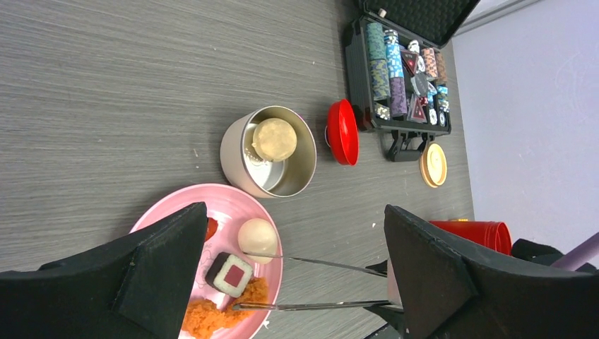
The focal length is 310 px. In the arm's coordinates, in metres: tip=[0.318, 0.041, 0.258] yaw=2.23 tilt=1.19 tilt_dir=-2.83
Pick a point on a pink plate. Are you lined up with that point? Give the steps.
Pink plate: pixel (236, 205)
Spot straight below the gripper: (153, 219)
Gap right in the image ≈ 0.092 m
Gap up in the image ≈ 0.020 m
Image right, in the arm's axes = (cos(yaw), sin(yaw)) = (cos(2.23), sin(2.23)) = (-0.612, 0.790)
Image up, in the arm's axes = (-sin(yaw), cos(yaw)) = (-0.790, -0.612)
Move = gap right · image right + gap up · image up = 0.092 · (-0.612, 0.790) + 0.020 · (-0.790, -0.612) = (-0.072, 0.060) m
Target = tip + move = (0.318, 0.041) + (-0.072, 0.060) = (0.246, 0.101) m
Distance to move = √((-0.072)² + 0.060²) = 0.094 m
Lined up (within 0.02 m)? 0.094 ≥ 0.02, so no
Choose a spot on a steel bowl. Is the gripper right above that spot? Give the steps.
Steel bowl: pixel (236, 152)
Spot straight below the gripper: (153, 219)
Gap right in the image ≈ 0.070 m
Gap up in the image ≈ 0.077 m
Image right, in the arm's axes = (cos(yaw), sin(yaw)) = (cos(2.23), sin(2.23)) = (-0.612, 0.790)
Image up, in the arm's axes = (-sin(yaw), cos(yaw)) = (-0.790, -0.612)
Move = gap right · image right + gap up · image up = 0.070 · (-0.612, 0.790) + 0.077 · (-0.790, -0.612) = (-0.104, 0.008) m
Target = tip + move = (0.318, 0.041) + (-0.104, 0.008) = (0.214, 0.049) m
Distance to move = √((-0.104)² + 0.008²) = 0.104 m
Lined up (within 0.02 m)? 0.104 ≥ 0.02, so no
